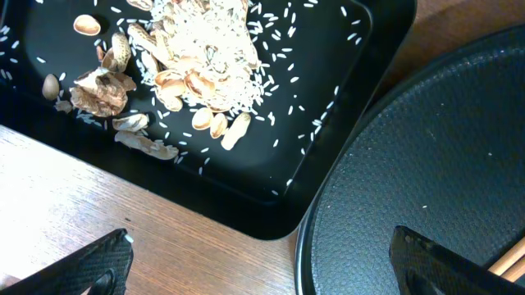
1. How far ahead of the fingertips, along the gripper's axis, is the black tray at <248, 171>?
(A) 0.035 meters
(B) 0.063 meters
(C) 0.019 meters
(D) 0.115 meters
(D) 0.115 meters
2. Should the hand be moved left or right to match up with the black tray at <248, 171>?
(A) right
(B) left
(B) left
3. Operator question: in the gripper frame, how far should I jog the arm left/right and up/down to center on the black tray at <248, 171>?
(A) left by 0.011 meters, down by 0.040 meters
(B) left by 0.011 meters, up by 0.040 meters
(A) left by 0.011 meters, down by 0.040 meters
